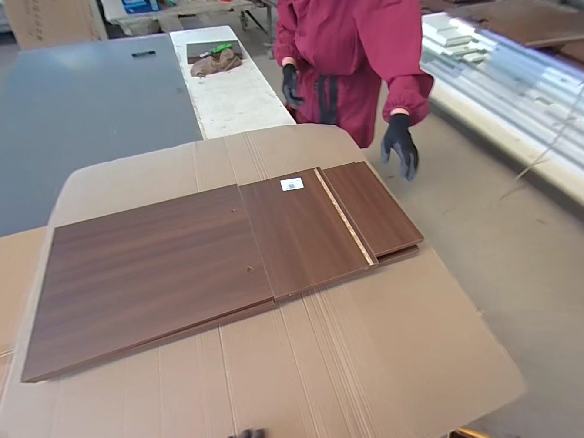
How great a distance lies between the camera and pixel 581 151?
1533mm

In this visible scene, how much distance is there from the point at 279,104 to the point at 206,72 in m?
0.537

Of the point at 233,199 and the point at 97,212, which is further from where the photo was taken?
the point at 97,212

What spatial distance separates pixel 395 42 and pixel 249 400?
95.3cm

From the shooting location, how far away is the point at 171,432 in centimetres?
45.9

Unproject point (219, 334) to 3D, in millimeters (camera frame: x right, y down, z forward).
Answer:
(-153, 244, 552)

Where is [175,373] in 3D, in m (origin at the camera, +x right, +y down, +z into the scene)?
(-0.229, 0.304, 0.511)

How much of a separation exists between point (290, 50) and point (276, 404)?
1.141 metres

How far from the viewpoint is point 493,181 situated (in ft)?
6.397

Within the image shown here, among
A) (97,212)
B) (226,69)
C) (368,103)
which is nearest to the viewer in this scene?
(97,212)

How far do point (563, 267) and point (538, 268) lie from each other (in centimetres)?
10.9

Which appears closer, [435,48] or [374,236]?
[374,236]

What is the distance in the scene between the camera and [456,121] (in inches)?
87.75

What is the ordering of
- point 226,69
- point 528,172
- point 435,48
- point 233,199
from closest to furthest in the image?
point 233,199 → point 226,69 → point 528,172 → point 435,48

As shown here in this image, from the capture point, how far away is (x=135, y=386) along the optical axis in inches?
19.71

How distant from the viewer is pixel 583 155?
1532 millimetres

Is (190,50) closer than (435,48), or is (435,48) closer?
(190,50)

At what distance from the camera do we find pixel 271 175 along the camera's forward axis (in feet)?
2.840

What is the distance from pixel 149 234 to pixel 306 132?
2.237 ft

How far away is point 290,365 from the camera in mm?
522

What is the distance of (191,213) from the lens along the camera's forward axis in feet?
2.299

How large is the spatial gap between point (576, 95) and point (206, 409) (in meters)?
2.246

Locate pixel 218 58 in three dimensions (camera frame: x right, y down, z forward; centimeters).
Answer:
(-42.2, -91.1, 150.2)
